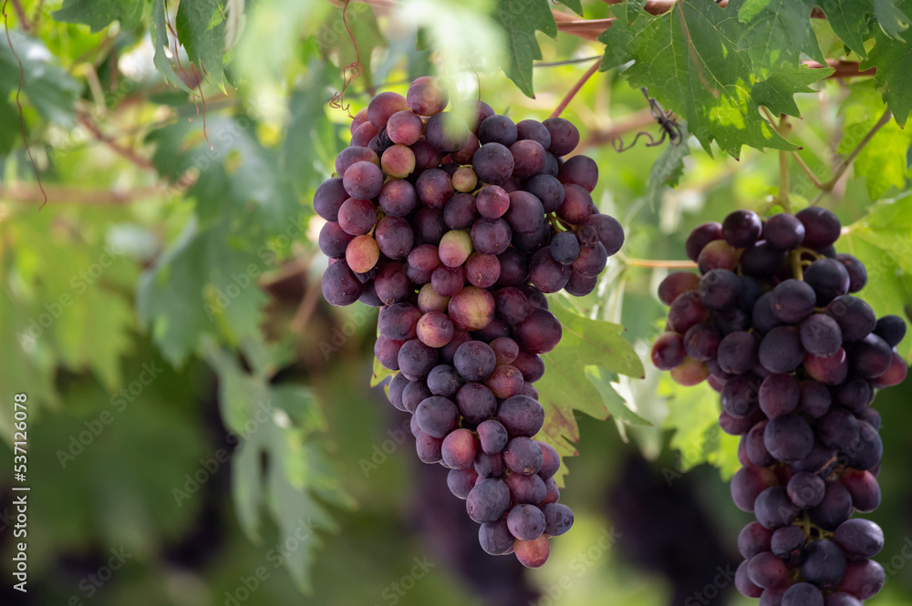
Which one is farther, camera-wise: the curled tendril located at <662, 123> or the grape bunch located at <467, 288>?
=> curled tendril
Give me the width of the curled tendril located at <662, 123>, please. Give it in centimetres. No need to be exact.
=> 3
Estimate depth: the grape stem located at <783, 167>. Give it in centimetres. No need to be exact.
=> 59
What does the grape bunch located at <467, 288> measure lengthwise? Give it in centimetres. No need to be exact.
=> 21
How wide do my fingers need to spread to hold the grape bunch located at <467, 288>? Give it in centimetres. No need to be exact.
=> 12
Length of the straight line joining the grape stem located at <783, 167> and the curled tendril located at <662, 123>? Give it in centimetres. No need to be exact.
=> 7
